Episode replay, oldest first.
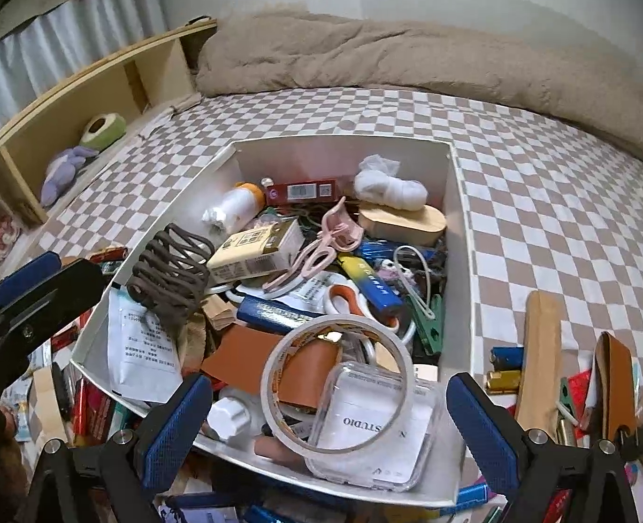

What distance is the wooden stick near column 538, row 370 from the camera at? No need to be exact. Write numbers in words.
Nineteen centimetres

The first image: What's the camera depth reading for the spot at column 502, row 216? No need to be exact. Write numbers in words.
Thirty-four centimetres

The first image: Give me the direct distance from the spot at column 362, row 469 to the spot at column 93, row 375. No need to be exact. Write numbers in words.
Twenty centimetres

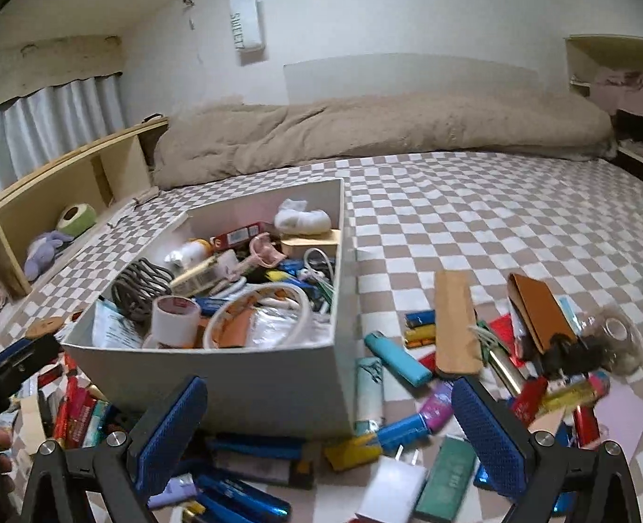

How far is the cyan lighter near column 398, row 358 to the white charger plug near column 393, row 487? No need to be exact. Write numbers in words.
Twelve centimetres

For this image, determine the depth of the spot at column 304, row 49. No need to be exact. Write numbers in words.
One hundred one centimetres

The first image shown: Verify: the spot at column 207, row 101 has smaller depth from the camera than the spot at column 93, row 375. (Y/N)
N

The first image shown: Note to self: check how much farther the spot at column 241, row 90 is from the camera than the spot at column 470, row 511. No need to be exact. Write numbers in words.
Sixty-eight centimetres

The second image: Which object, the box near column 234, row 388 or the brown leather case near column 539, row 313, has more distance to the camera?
The brown leather case

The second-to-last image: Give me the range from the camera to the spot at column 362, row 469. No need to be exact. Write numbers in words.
Fourteen centimetres

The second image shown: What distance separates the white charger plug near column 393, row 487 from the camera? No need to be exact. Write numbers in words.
Fourteen centimetres

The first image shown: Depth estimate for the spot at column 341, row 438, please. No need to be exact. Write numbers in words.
Fourteen centimetres

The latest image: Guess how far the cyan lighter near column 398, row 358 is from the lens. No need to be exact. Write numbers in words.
Twenty-four centimetres

